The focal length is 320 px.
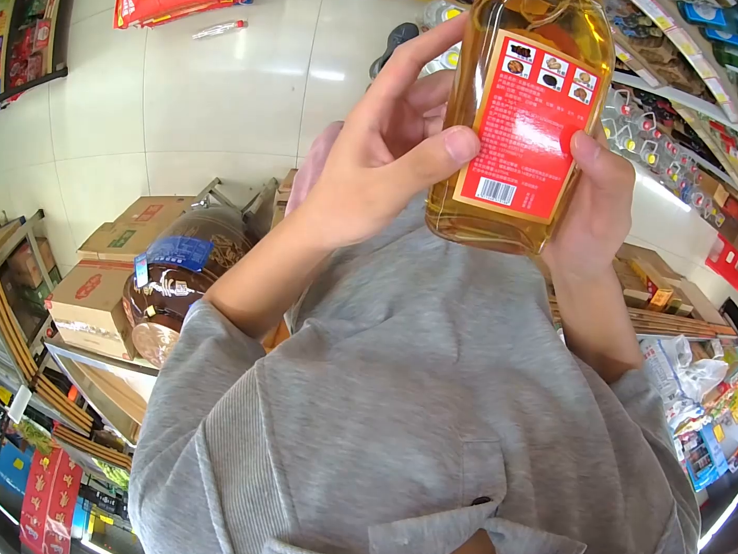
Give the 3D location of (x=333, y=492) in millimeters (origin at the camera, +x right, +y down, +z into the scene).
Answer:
(-21, 115, 145)

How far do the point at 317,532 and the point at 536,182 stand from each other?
21.7 centimetres

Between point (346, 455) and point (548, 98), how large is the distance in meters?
0.213

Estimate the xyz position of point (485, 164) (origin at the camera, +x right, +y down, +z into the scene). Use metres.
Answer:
(0.058, -0.056, 0.147)

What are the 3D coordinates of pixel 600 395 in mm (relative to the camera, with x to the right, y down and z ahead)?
(194, 99, 207)

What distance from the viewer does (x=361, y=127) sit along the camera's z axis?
16.8cm

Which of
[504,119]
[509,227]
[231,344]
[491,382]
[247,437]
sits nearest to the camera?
[504,119]

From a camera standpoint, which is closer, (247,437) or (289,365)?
(247,437)

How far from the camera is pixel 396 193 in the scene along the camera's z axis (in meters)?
0.168

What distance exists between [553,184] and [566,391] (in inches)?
6.38

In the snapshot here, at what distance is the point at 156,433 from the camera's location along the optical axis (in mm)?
161

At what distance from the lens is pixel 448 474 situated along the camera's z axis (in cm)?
15.9

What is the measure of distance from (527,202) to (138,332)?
94.1 cm

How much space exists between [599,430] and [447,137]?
0.216m

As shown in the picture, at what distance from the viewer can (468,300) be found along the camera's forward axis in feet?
0.975

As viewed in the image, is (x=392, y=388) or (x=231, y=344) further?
(x=231, y=344)

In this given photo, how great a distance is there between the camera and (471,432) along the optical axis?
19.0 cm

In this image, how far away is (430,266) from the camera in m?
0.308

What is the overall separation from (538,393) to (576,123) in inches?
7.78

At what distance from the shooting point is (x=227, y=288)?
28.6 centimetres

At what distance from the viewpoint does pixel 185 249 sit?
0.779 meters

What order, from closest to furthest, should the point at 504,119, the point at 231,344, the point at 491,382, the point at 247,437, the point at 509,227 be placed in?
the point at 504,119, the point at 247,437, the point at 509,227, the point at 491,382, the point at 231,344
